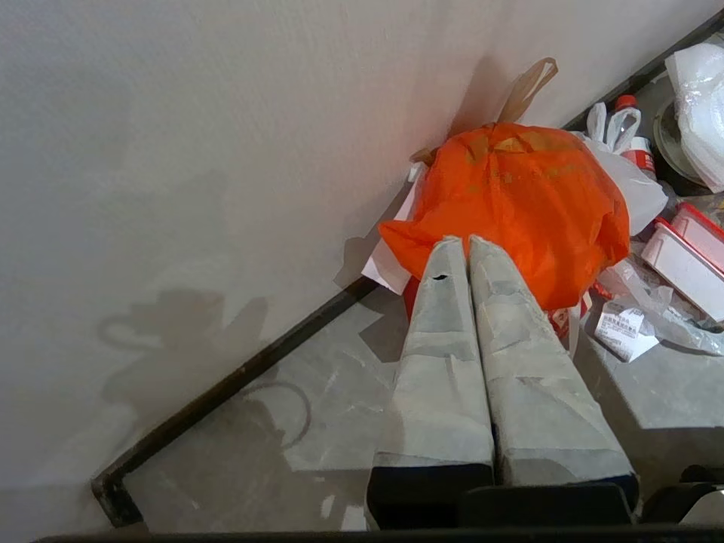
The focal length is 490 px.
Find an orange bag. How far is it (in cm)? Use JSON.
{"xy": [516, 187], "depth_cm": 45.8}
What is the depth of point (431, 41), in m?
0.40
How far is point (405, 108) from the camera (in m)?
0.45
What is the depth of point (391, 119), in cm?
44.5
